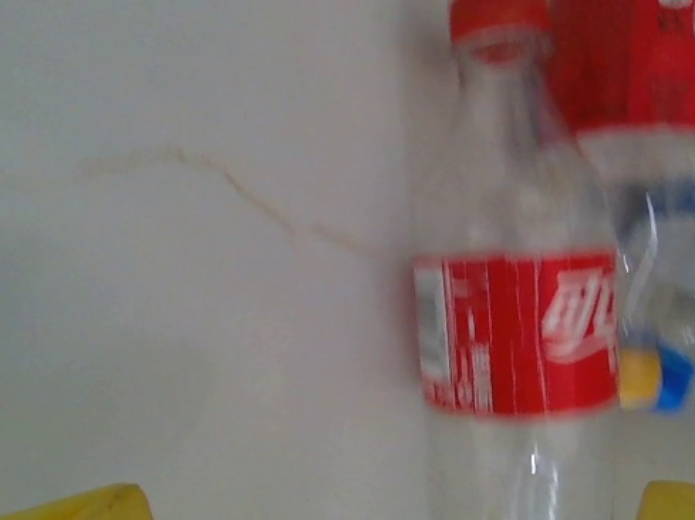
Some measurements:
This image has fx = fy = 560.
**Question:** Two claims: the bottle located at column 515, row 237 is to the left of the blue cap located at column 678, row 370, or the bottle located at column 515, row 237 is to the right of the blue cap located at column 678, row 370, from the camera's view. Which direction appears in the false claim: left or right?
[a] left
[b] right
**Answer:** b

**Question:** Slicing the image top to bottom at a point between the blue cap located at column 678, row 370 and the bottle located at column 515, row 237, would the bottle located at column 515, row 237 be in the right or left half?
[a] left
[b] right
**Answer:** a

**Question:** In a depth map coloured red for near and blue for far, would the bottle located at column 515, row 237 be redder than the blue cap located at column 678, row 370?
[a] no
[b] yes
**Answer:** b

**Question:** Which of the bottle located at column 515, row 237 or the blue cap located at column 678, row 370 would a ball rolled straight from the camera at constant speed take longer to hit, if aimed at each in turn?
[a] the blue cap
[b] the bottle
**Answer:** a

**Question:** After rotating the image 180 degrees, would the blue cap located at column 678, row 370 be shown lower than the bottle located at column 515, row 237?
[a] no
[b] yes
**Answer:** a

